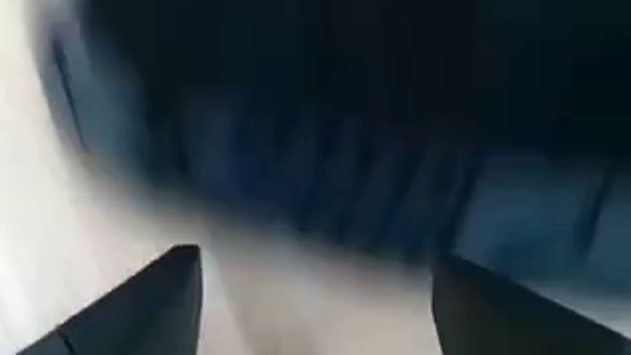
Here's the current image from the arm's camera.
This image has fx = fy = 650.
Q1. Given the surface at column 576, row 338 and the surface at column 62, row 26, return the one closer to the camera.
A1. The surface at column 576, row 338

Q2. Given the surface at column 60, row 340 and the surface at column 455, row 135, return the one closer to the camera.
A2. The surface at column 60, row 340

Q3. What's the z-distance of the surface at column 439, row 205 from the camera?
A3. 6.1in

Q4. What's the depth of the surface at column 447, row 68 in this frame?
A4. 6.3in

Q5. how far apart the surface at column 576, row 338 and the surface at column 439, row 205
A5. 3.1in

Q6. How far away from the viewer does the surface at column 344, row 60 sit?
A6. 6.1in

